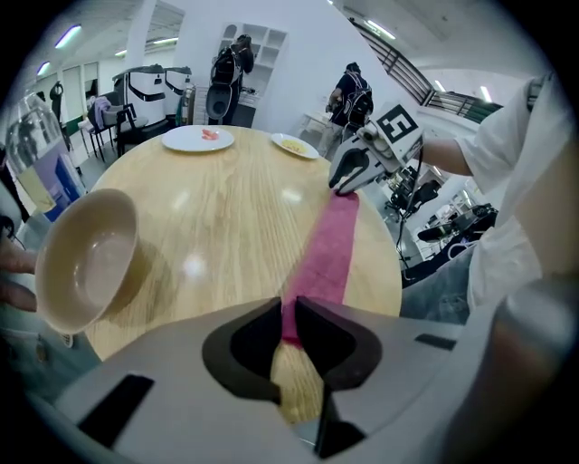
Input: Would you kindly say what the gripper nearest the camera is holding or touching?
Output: It is gripping the near end of a strip of pink cloth.
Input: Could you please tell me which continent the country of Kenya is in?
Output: Africa
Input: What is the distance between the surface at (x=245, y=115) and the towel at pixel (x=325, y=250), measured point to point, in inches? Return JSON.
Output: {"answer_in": 93.7}
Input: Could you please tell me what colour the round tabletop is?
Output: Light wood, yellowish tan
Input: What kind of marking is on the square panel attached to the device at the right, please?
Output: A black and white block pattern
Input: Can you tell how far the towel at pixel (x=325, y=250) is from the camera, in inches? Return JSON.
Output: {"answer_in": 6.7}
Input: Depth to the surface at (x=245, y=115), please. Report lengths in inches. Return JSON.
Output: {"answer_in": 64.3}
